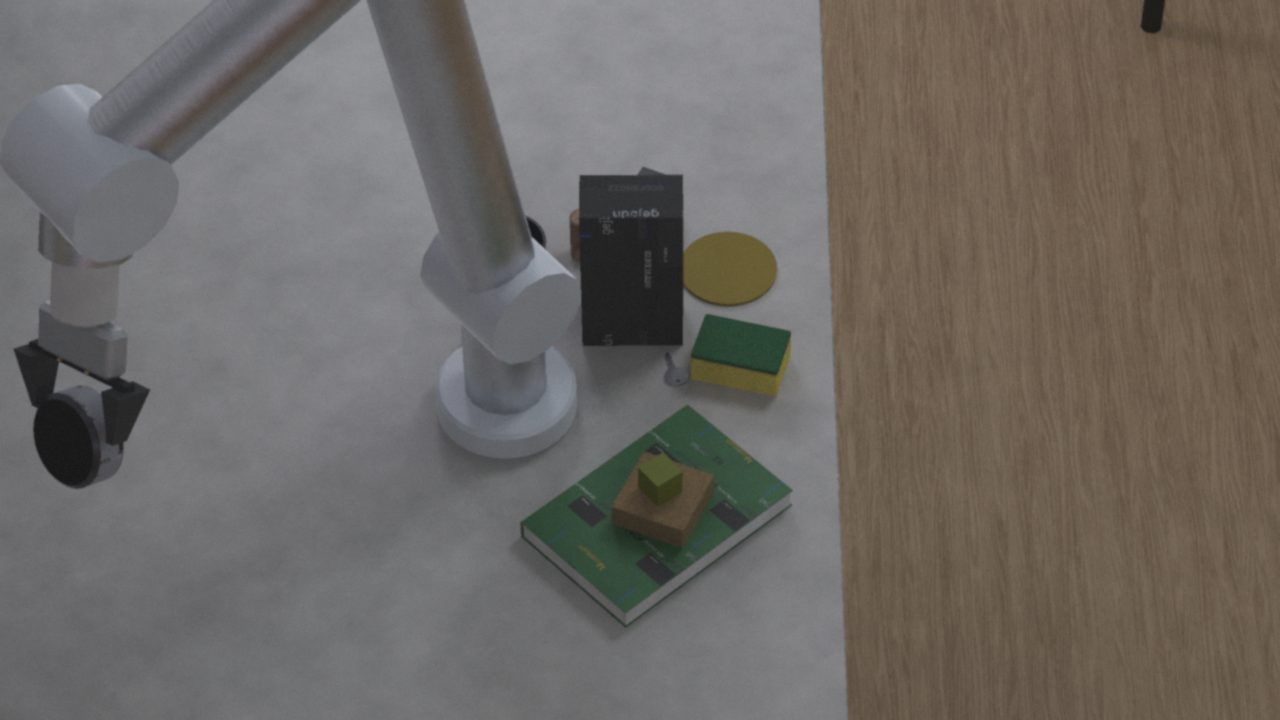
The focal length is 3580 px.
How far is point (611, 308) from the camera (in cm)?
349.6
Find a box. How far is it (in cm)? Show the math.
Pixel: (631, 259)
Opposite edges: (580, 260), (682, 260)
Size in the image = 682 - 580 = 102 px
True size: about 9.8 cm
Distance = focal length * true size / size in the image = 3580 * 9.8 / 102 = 344.0 cm
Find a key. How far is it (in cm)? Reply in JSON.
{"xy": [675, 373], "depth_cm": 350.9}
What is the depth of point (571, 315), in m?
3.357
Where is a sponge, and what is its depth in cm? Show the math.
Pixel: (740, 354)
Opposite edges: (694, 345), (787, 364)
Size in the image = sqrt((787 - 694)^2 + (364 - 345)^2) = 95 px
True size: about 9.2 cm
Distance = focal length * true size / size in the image = 3580 * 9.2 / 95 = 346.7 cm
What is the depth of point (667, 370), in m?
3.512
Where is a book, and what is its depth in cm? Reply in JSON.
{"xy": [641, 560], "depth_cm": 333.0}
